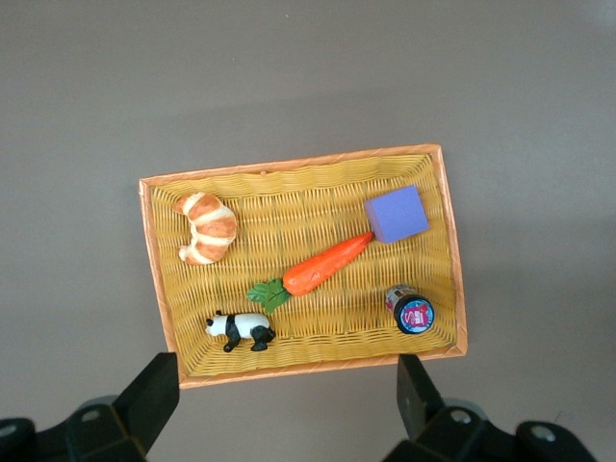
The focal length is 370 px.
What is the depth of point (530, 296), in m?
0.558
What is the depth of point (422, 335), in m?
0.531
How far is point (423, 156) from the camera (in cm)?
49.4
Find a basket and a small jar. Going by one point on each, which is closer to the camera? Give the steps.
Basket: at (295, 207), depth ≈ 54.2 cm
Small jar: at (411, 310), depth ≈ 46.3 cm
Depths: 46.3 < 54.2
Answer: small jar
